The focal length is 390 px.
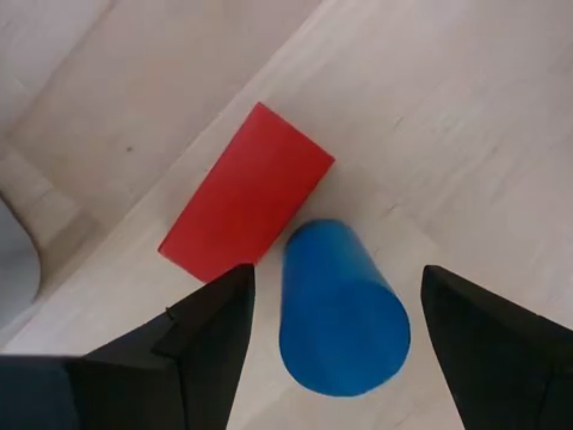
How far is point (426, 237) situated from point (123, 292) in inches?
4.68

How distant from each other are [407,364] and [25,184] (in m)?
0.163

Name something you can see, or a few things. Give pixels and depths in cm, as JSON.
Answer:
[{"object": "red block", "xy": [247, 200], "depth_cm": 13.5}]

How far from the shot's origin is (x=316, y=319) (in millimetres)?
92

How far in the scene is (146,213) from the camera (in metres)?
0.144

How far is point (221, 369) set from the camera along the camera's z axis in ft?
0.265

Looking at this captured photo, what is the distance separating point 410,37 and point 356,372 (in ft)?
0.364

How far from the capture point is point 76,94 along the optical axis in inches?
5.35

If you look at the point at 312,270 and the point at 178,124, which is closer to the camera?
the point at 312,270

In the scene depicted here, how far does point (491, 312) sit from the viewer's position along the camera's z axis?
0.242ft

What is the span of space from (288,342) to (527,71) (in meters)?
0.127

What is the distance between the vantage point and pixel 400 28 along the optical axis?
0.132 m

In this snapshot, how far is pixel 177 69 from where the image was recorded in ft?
0.442

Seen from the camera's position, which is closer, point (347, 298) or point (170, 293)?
point (347, 298)

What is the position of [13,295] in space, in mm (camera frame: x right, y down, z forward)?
(-104, 31, 150)

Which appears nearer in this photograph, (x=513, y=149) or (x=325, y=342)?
(x=325, y=342)

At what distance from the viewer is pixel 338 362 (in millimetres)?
93

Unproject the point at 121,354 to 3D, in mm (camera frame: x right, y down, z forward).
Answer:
(-26, 22, 61)
